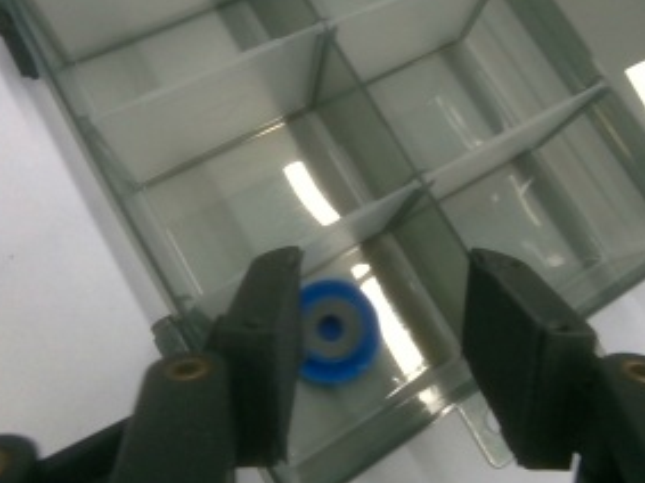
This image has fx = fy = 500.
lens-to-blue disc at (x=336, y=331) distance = 13.7 centimetres.
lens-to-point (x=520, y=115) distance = 17.6 centimetres.
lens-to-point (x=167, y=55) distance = 16.6 centimetres.
